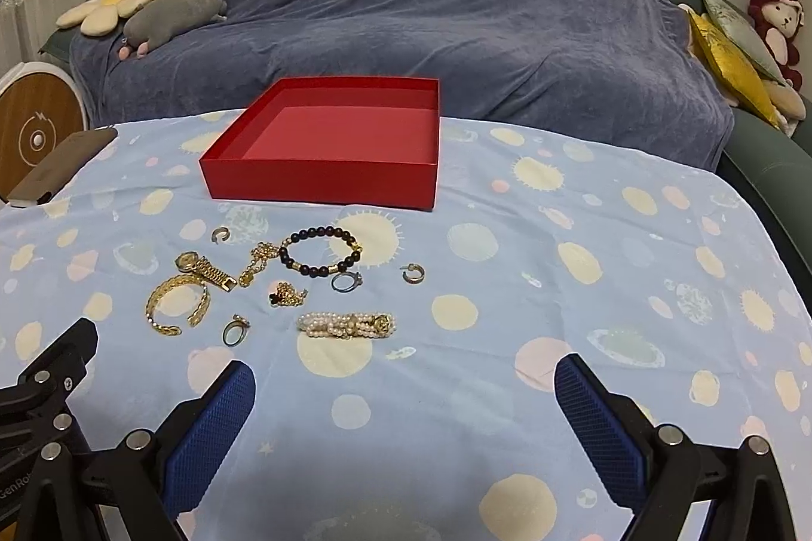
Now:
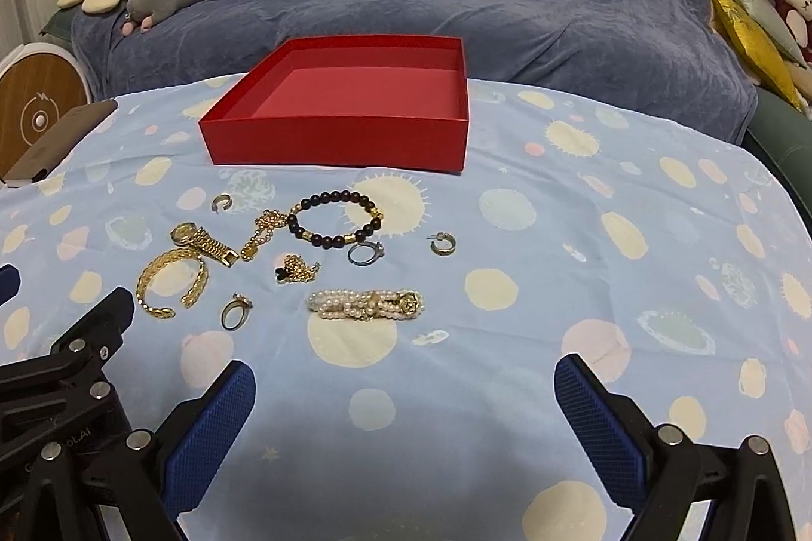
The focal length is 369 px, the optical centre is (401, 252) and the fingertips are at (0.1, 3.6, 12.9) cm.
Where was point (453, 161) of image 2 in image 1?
[425, 200]
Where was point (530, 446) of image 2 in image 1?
[488, 444]
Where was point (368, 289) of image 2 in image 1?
[348, 312]
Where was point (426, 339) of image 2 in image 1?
[397, 354]
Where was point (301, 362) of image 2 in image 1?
[291, 372]
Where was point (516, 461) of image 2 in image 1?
[475, 456]
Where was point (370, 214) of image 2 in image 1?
[351, 247]
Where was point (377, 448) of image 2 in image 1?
[356, 444]
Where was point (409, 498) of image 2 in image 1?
[382, 486]
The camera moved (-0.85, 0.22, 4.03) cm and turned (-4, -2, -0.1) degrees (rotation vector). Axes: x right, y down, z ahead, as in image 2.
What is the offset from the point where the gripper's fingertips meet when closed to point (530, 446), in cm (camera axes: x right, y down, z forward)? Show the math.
Match in image 1: (488, 444)
Lens distortion: too large to triangulate
Estimated depth ≈ 16.3 cm
Right of the camera ≈ 6.7 cm
Down from the camera ≈ 10.1 cm
Offset = (right, down, depth) − fingertips = (6.7, 10.1, 16.3) − (0.1, 3.6, 12.9) = (6.6, 6.5, 3.4) cm
Between the fingers? no
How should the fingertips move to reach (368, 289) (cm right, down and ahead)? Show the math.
Match in image 1: (348, 312)
Lens distortion: small
With the camera's turn undone = (348, 312) rotated by (4, 2, 0.1) degrees = (361, 286)
Disparity in x = 361 − 368 = -7 px, too small to triangulate
Estimated depth ≈ 22.9 cm
Right of the camera = (x − centre x) × depth ÷ focal length = (368 − 401) × 22.9 ÷ 369 = -2.0 cm
Down from the camera = (y − centre y) × depth ÷ focal length = (289 − 252) × 22.9 ÷ 369 = 2.3 cm
Offset = (right, down, depth) − fingertips = (-2.0, 2.3, 22.9) − (0.1, 3.6, 12.9) = (-2.1, -1.3, 10.0) cm
Between the fingers? no
